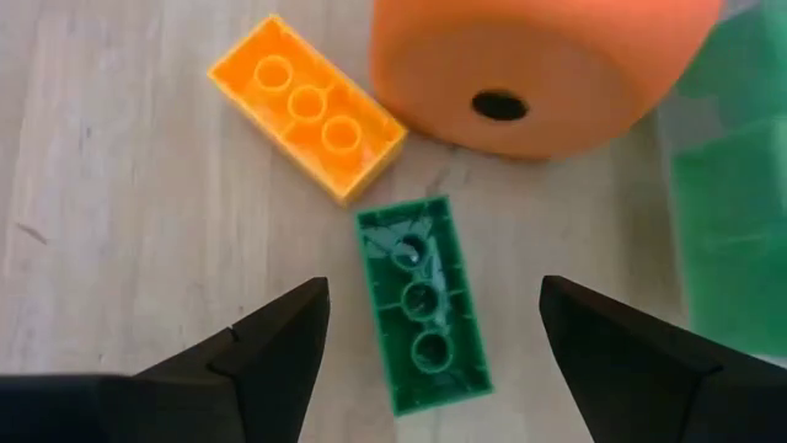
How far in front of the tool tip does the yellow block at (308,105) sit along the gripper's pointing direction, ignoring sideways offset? That'd be 4.7 centimeters.
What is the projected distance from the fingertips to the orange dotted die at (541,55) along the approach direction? About 0.7 centimeters along the axis.
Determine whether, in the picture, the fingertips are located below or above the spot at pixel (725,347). The fingertips appear above the spot at pixel (725,347) in the picture.
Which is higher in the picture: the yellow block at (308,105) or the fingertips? The yellow block at (308,105) is higher in the picture.
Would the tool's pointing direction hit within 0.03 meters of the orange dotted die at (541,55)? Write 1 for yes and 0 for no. 0
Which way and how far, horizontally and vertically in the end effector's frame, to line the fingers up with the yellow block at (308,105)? Shift 4.0 centimeters to the left and 4.6 centimeters up.
